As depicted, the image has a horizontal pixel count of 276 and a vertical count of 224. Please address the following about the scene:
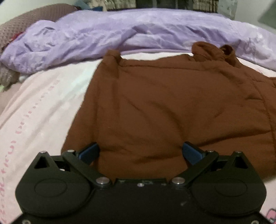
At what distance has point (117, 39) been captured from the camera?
368mm

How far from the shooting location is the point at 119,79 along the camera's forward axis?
0.690 ft

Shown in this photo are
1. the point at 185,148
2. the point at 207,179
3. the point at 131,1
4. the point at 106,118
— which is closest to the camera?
the point at 207,179

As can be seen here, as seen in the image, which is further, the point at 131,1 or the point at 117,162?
the point at 131,1

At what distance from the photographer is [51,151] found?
0.181 meters

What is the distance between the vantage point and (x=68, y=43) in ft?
1.251

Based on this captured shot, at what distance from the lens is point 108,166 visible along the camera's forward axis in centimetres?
12.5

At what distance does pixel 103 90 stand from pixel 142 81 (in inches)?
2.48

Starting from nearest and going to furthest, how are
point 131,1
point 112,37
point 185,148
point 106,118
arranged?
point 185,148, point 106,118, point 112,37, point 131,1

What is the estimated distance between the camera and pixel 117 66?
228 millimetres

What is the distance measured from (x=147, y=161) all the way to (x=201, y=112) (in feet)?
0.297

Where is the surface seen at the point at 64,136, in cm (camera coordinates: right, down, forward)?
(-13.9, 4.4, 20.1)

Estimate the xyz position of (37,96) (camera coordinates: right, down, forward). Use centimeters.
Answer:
(-31.5, -4.8, 29.4)

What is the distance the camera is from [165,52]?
1.215 feet

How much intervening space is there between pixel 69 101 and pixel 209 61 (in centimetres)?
30.3

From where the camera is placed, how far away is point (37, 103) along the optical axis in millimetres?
272

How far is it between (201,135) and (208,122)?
0.021 meters

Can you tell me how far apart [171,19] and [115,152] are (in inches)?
22.69

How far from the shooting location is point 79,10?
1048 millimetres

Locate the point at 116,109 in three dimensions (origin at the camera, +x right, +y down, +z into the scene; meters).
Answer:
(-0.033, -0.003, 0.167)

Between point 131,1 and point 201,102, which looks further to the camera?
point 131,1

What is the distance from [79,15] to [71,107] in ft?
4.471

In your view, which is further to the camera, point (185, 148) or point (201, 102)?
point (201, 102)
